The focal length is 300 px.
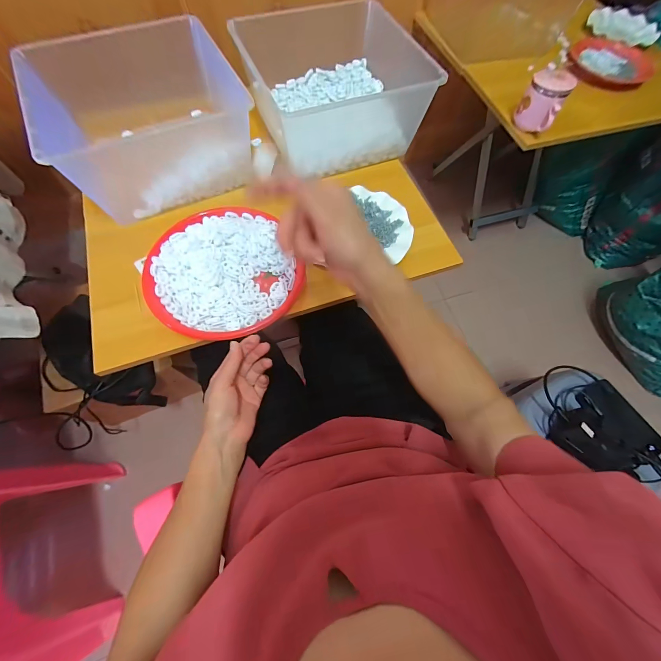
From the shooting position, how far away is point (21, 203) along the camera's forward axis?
2.860 feet

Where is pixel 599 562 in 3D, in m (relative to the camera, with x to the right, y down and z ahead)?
(0.149, 0.128, 0.165)

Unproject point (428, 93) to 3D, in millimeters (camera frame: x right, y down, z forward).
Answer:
(164, -395, 509)

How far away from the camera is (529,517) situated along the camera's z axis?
19.8 cm

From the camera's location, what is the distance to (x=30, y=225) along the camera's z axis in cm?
89.8

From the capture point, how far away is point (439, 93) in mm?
1043

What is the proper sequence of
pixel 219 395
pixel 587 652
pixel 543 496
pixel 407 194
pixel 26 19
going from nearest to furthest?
pixel 587 652 < pixel 543 496 < pixel 219 395 < pixel 407 194 < pixel 26 19

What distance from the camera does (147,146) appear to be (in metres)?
0.505

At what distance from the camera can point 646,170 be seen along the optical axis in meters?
0.911

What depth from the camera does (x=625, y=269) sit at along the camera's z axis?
42.73 inches

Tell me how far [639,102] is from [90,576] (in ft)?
5.943

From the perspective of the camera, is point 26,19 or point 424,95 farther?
point 26,19

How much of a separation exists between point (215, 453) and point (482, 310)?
1.072 metres

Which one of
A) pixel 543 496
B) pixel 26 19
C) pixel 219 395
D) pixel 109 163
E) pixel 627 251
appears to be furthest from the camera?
pixel 627 251

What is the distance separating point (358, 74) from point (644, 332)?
3.198 ft

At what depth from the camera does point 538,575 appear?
0.174 m

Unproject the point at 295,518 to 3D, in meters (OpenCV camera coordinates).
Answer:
(-0.031, 0.166, 0.265)

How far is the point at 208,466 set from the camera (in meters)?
0.331

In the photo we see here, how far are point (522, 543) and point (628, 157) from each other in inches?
50.40

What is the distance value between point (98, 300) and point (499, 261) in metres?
1.181

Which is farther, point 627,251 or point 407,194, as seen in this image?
point 627,251

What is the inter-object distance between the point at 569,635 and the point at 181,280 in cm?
51.0
